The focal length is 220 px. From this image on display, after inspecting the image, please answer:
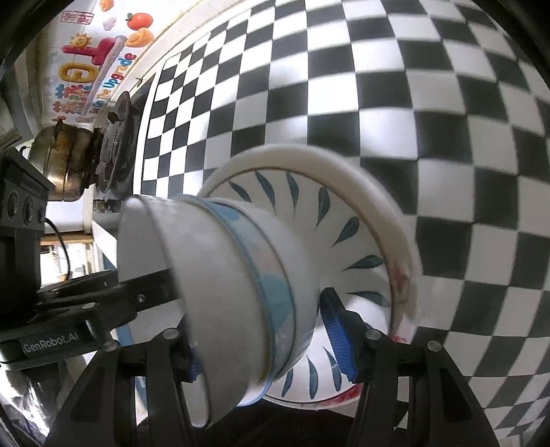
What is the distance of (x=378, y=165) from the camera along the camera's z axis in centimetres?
13.7

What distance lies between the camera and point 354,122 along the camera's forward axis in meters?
0.14

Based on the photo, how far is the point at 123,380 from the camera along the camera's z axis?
1.86 inches

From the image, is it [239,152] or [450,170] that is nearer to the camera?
[450,170]

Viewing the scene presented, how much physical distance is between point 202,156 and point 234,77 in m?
0.10

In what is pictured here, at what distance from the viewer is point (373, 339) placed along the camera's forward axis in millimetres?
73

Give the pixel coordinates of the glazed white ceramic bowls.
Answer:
(216, 288)

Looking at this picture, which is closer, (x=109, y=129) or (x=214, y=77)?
(x=214, y=77)

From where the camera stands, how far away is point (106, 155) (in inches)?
17.27

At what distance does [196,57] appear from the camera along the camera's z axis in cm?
26.0

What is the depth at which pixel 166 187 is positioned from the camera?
0.29 meters

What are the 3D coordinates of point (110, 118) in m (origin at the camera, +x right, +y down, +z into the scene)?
(-0.433, -0.289, 0.402)

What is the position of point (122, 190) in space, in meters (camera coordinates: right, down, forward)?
(-0.335, -0.077, 0.390)

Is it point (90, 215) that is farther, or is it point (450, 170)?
point (90, 215)

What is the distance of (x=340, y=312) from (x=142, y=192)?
0.39 meters

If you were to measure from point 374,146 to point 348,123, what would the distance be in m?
0.03

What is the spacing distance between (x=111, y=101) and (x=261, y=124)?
76.6 cm

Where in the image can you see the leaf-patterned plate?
[343, 221]

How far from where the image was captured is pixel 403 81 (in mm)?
117
